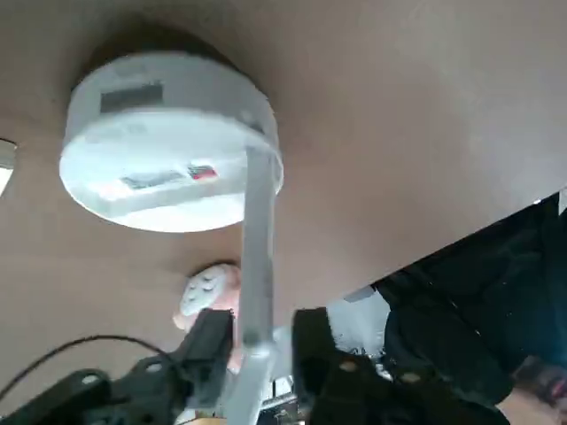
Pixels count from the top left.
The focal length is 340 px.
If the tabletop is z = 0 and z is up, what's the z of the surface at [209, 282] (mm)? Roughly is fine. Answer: 24mm
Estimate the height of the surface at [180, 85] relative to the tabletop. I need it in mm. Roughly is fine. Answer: 38mm
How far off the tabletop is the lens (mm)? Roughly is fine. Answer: 170mm
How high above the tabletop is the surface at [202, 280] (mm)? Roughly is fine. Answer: 19mm
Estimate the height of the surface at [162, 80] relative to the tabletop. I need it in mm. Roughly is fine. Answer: 36mm
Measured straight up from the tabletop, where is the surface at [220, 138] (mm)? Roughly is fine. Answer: 52mm
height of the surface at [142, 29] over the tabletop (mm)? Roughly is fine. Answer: 0mm
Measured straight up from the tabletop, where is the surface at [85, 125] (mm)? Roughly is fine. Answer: 46mm
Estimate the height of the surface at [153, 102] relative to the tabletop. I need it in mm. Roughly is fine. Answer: 47mm
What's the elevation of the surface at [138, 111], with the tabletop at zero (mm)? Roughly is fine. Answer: 49mm
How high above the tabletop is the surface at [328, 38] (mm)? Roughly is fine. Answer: 0mm
